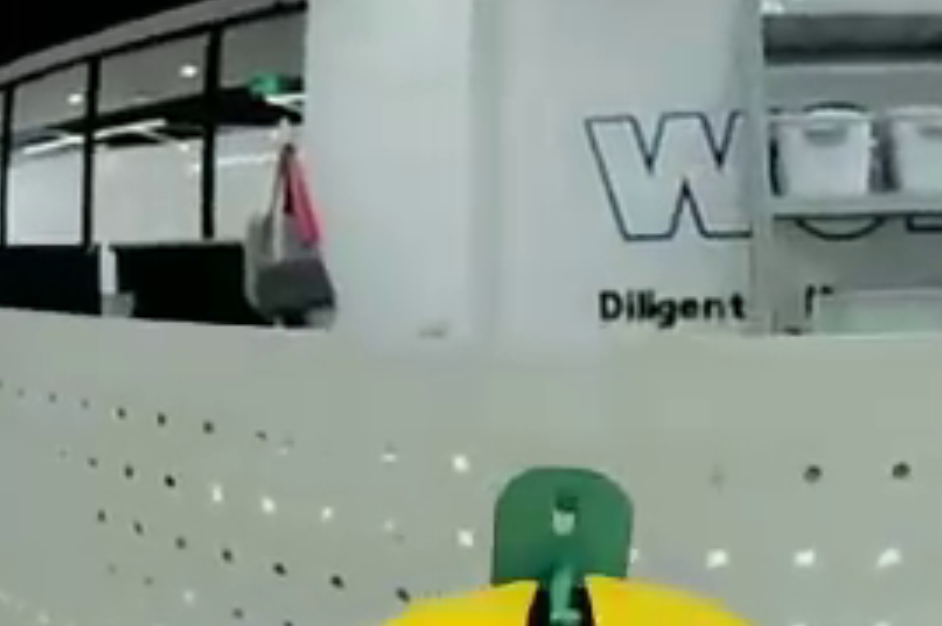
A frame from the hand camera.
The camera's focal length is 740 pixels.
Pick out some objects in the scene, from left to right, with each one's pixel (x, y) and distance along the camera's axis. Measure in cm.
- large black monitor: [183, 281]; 323.2 cm
- white storage bin: [828, 148]; 197.8 cm

